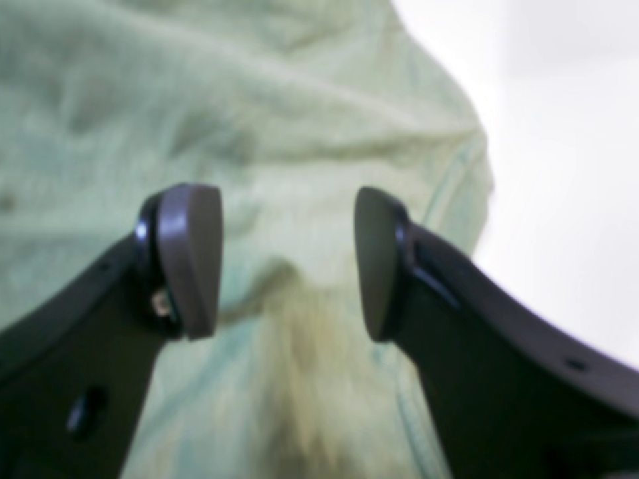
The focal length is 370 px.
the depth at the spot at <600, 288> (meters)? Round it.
Looks like 0.20 m.
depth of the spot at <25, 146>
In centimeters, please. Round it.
About 14 cm.
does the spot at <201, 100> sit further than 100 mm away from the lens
yes
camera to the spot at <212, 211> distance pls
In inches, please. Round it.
Its depth is about 4 in.
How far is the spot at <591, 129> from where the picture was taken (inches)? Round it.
Roughly 8 in.
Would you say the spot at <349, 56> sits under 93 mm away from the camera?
no
